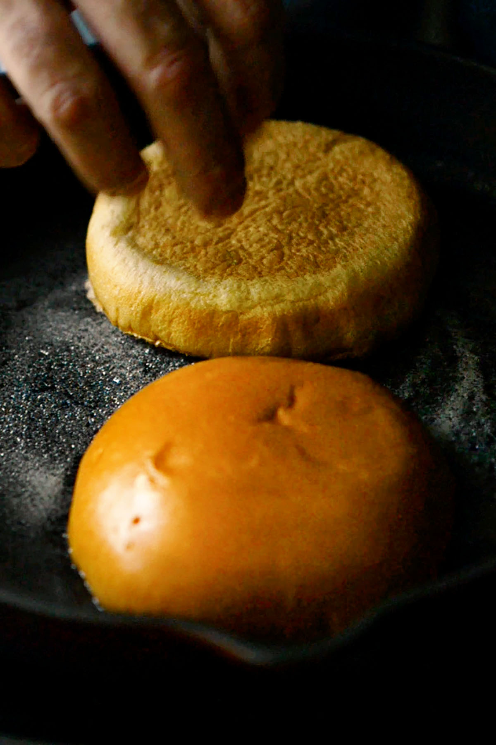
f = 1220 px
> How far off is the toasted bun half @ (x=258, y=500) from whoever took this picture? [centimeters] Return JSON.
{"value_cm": 32.5}
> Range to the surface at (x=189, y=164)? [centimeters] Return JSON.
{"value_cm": 31.3}
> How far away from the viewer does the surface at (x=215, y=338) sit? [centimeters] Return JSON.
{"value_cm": 41.2}
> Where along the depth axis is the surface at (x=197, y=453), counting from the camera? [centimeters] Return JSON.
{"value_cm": 33.8}
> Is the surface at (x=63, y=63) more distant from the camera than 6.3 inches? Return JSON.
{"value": true}
